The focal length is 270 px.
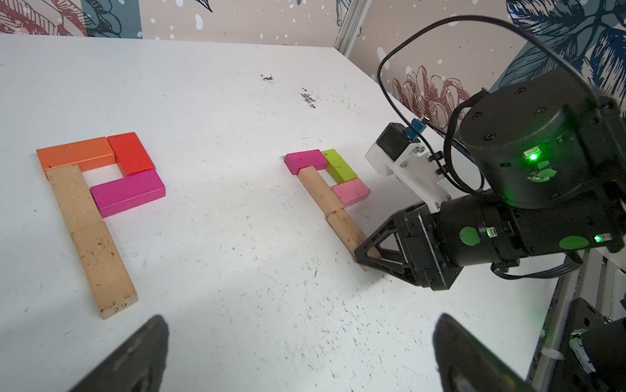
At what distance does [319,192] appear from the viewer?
14.33 inches

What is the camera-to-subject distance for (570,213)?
196mm

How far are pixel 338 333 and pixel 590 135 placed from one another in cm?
23.4

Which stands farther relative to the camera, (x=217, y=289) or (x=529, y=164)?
(x=217, y=289)

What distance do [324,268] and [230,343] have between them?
11.9 centimetres

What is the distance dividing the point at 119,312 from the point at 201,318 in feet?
0.206

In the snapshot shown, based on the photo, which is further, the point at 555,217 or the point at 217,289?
the point at 217,289

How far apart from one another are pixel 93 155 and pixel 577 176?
1.338 ft

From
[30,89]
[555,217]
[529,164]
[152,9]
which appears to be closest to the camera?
[529,164]

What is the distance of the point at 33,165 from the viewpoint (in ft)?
0.839

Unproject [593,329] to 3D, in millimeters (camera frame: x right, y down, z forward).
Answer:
(341, 150, 363)

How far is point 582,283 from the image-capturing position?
1.573 feet

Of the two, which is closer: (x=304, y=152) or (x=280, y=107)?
(x=304, y=152)

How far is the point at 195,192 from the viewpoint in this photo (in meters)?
0.308

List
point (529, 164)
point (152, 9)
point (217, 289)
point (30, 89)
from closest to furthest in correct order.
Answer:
point (529, 164) < point (217, 289) < point (30, 89) < point (152, 9)

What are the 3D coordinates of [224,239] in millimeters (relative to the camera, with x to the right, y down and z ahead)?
(-95, 42, 287)

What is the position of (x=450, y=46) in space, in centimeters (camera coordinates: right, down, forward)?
(31.8, -32.7, 62.4)

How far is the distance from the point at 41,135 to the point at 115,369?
1.116 ft

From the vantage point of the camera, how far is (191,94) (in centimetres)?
41.6

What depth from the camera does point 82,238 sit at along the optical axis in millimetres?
222

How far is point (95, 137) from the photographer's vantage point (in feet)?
0.991

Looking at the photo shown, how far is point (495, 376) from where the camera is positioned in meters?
0.074

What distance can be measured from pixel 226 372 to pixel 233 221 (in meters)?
0.134
